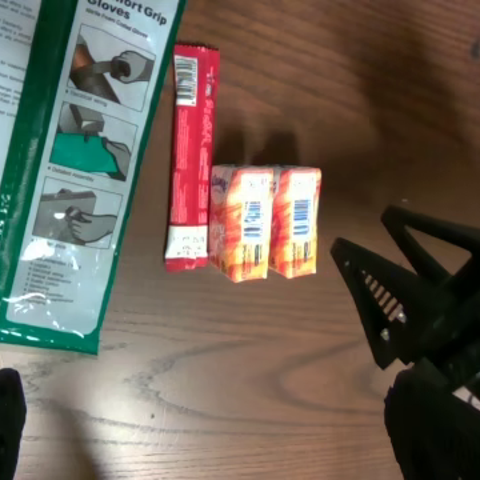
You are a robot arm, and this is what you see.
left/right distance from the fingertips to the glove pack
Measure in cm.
12 centimetres to the left.
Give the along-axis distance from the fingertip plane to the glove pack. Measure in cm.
~19 centimetres.
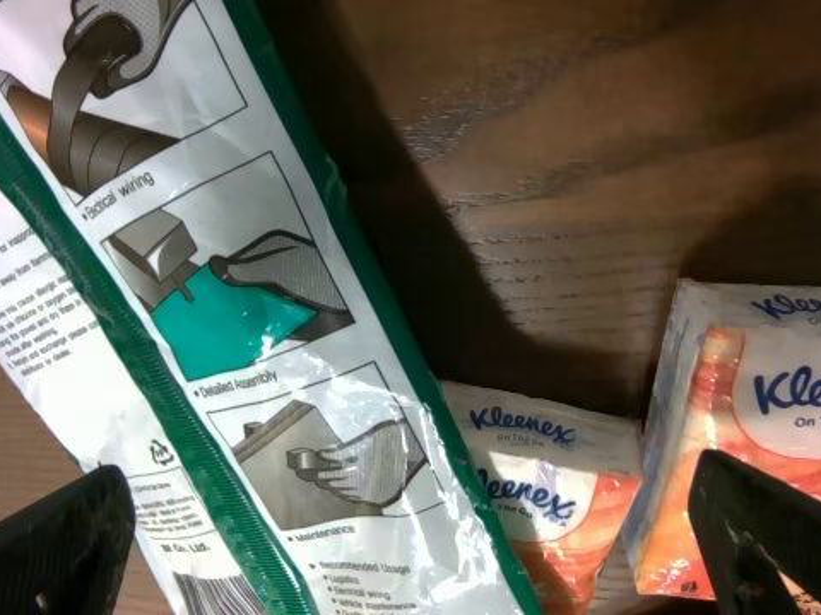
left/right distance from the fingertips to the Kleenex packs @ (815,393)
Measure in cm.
8 centimetres to the right.
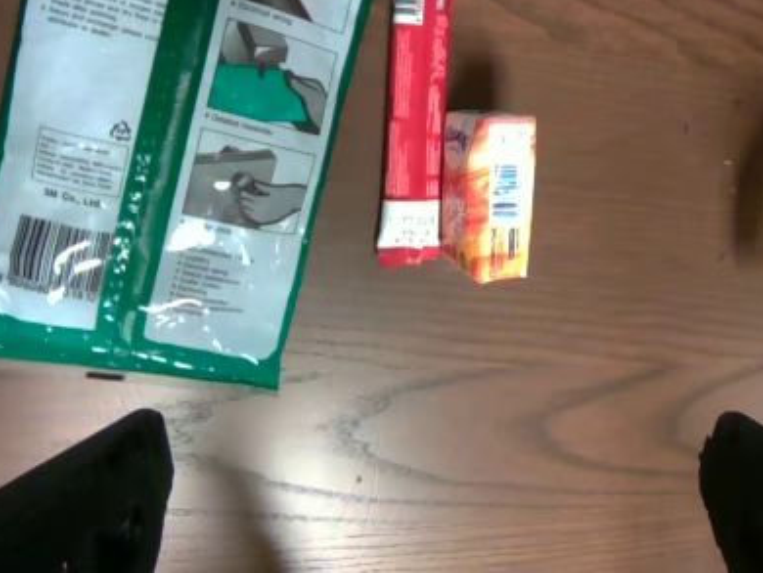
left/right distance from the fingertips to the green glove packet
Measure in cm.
11 centimetres to the left.
